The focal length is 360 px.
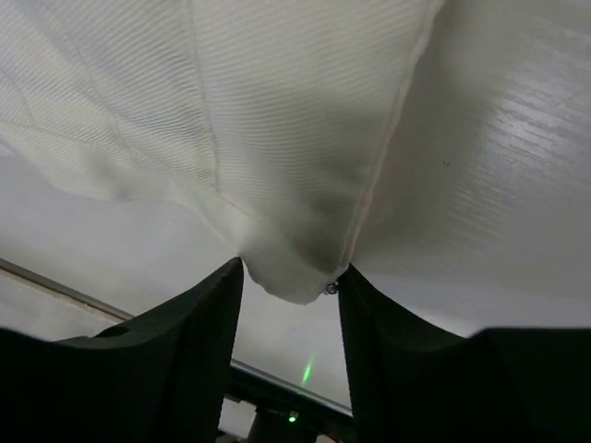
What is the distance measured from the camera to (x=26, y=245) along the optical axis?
10.50 inches

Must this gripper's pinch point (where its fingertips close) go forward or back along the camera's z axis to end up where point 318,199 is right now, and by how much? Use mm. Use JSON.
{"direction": "back", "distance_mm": 29}

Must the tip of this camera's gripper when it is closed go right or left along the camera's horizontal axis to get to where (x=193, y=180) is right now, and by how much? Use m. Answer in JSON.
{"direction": "left", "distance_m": 0.035}

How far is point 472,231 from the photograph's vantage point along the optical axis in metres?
0.112

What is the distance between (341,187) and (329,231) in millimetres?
23

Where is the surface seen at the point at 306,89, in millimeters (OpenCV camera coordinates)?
(1, -32, 90)

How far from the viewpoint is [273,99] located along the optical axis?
0.310ft

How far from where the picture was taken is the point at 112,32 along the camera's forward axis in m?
0.095

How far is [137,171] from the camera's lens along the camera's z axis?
142 mm

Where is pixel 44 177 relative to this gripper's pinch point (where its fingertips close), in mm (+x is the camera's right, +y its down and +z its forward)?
(-118, -39, 22)

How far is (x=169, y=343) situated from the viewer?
0.071 metres

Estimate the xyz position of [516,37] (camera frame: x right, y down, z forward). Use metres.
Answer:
(0.042, -0.036, 0.070)

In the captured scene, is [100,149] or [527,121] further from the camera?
[100,149]

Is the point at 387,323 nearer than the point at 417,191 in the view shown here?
Yes

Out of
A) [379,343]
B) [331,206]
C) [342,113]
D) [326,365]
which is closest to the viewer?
[379,343]

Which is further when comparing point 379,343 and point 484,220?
point 484,220

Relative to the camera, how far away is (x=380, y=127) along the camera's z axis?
0.301 feet

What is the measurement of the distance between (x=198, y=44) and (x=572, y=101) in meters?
0.086

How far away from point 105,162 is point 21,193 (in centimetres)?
9.5

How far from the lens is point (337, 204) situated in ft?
0.390

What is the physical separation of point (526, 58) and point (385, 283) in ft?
0.322

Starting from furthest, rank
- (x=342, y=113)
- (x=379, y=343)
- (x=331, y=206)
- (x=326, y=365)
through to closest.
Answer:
(x=326, y=365), (x=331, y=206), (x=342, y=113), (x=379, y=343)

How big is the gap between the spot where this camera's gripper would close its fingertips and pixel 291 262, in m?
0.002

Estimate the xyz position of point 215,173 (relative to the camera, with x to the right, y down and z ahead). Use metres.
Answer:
(-0.031, -0.016, 0.126)

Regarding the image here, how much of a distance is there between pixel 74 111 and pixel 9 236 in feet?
0.653

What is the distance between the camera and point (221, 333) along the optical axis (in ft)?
0.367

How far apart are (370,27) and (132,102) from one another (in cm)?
7.8
